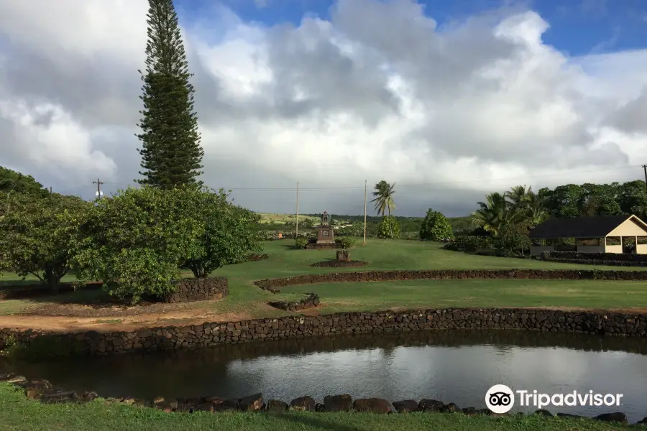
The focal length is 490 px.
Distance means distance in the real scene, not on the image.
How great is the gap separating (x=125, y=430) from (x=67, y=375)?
264 inches

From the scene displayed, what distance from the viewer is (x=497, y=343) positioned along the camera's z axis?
14211 mm

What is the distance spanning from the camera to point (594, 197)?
208 ft

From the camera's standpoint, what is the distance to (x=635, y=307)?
16875 mm

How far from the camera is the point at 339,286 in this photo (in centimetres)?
2495

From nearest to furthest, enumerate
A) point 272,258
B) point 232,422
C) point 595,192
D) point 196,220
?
point 232,422
point 196,220
point 272,258
point 595,192

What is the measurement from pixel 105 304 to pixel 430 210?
46224mm

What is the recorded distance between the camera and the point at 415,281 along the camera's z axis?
88.5 ft

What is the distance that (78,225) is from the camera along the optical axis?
737 inches

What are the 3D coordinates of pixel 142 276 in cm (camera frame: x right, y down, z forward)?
(-627, 211, 1691)

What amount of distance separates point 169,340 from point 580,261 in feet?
101

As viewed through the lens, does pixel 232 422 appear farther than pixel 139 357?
No

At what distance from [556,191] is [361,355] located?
2600 inches

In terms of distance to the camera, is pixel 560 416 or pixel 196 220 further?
pixel 196 220

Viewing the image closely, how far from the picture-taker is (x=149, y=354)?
1354cm

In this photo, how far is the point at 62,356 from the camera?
13.2 meters

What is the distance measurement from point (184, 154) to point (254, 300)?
20898 millimetres

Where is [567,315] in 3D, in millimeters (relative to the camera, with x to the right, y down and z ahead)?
(7819, 3213, 15617)

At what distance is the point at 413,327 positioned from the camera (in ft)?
52.6

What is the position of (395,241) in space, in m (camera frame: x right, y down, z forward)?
(7.58, 2.70, 51.66)

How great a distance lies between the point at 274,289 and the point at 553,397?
15.2m

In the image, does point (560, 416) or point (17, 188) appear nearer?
point (560, 416)

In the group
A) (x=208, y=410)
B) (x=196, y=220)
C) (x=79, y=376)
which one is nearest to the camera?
(x=208, y=410)
